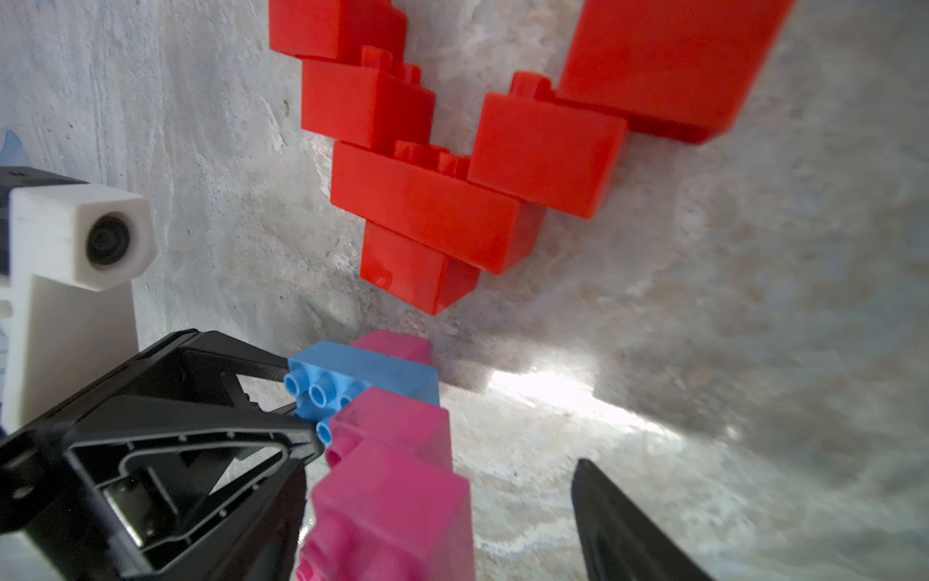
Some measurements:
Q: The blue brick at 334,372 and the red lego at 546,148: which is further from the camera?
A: The blue brick
